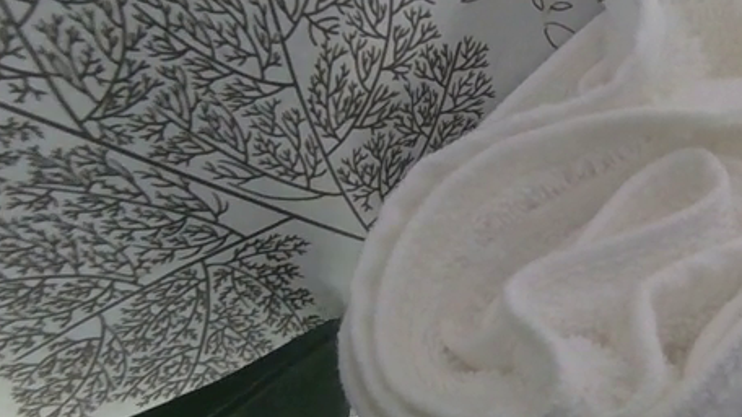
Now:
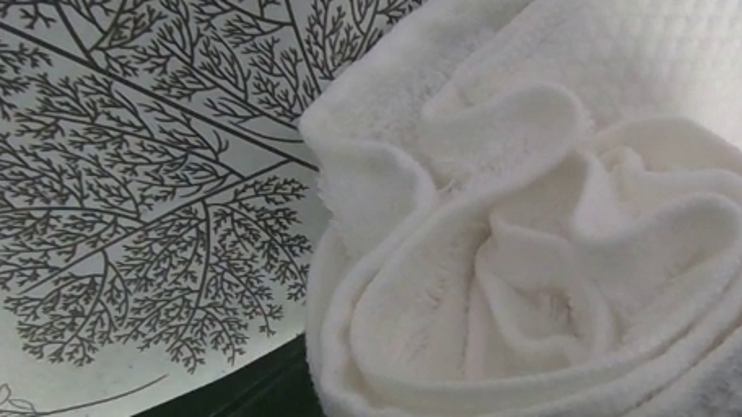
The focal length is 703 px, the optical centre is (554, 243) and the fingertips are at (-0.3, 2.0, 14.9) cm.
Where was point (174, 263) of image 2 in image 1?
[174, 322]
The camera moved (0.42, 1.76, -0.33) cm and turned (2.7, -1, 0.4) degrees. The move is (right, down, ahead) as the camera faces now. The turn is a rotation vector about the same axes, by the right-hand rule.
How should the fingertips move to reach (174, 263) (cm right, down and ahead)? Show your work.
In image 1: (174, 322)
Lens distortion: small
With the camera's turn undone = (174, 322) rotated by (-2.7, 1, -0.4) degrees = (188, 357)
Shift in y = 357 − 263 = 94 px
Pixels from centre = 357 − 243 = 114 px
Depth = (focal length × move down − pixels from centre × move ahead) ÷ shift = (703 × 1.76 − 114 × (-0.33)) ÷ 94 = (1237.28 − (-37.62)) ÷ 94 = 1274.9 ÷ 94 = 13.6 cm
Right of the camera = (x − centre x) × depth ÷ focal length = (174 − 554) × 13.6 ÷ 703 = -7.4 cm
Down from the camera = (y − centre y) × depth ÷ focal length = (263 − 243) × 13.6 ÷ 703 = 0.4 cm
Offset = (right, down, depth) − fingertips = (-7.4, 0.4, 13.6) − (-0.3, 2.0, 14.9) = (-7.1, -1.6, -1.3) cm
Between the fingers? no
